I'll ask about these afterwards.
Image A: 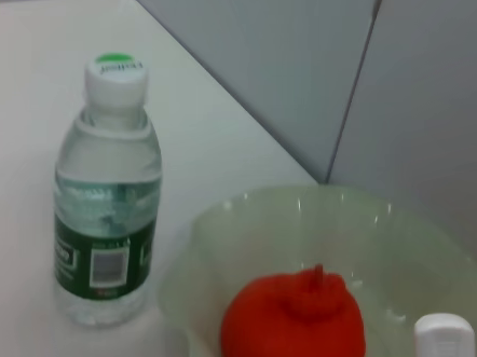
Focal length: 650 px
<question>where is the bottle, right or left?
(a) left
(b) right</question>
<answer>a</answer>
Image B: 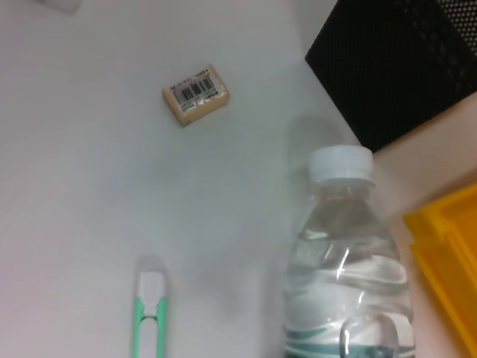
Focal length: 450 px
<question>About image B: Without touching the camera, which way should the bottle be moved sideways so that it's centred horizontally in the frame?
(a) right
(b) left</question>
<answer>b</answer>
